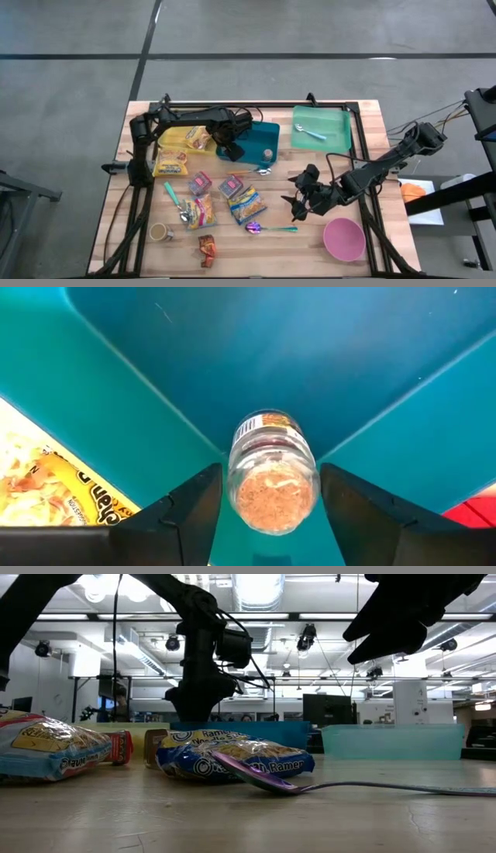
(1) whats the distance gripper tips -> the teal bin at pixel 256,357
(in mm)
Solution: 64
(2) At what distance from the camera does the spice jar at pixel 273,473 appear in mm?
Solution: 87
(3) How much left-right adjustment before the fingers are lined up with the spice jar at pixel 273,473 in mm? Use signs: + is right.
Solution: -2
